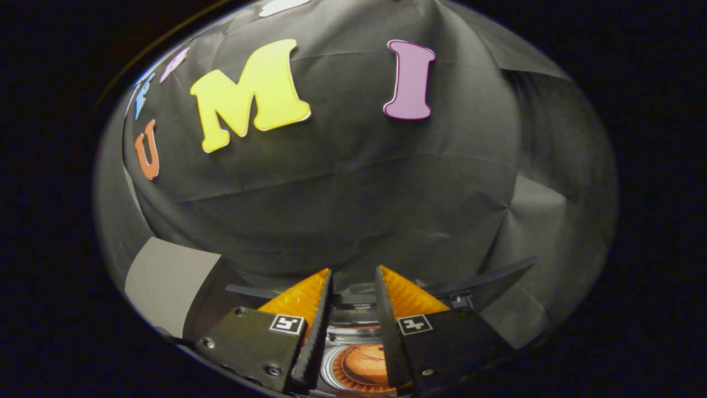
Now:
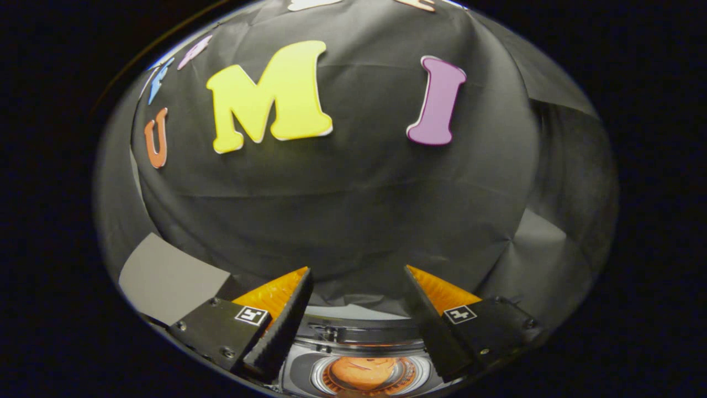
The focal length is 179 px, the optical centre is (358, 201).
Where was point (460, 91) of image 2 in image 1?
[431, 68]
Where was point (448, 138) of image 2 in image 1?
[427, 112]
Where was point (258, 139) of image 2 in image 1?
[243, 133]
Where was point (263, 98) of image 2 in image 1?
[243, 95]
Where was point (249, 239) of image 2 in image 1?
[248, 236]
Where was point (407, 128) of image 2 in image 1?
[384, 105]
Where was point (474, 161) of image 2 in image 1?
[457, 132]
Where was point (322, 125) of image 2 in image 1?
[301, 112]
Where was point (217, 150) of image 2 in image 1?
[206, 150]
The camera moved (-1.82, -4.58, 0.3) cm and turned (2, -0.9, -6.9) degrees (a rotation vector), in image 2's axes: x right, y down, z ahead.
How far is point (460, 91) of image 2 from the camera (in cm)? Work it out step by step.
In image 1: (431, 68)
Lens distortion: too large to triangulate
Depth by eye: about 33.0 cm
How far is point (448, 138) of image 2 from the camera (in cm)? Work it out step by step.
In image 1: (427, 112)
Lens distortion: too large to triangulate
Depth by eye: about 41.1 cm
